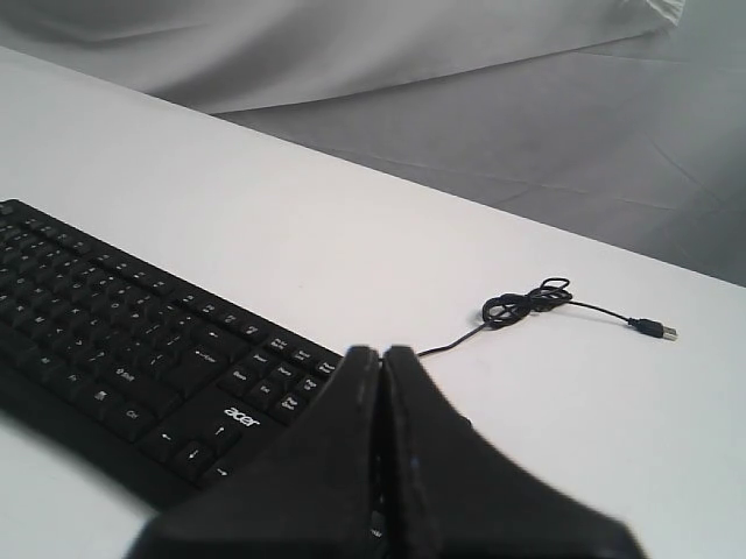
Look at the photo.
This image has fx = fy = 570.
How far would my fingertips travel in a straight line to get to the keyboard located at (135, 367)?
About 0.273 metres from the keyboard located at (135, 367).
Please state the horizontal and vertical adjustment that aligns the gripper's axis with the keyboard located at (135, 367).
The gripper should go 0.142 metres to the left and 0.111 metres down.
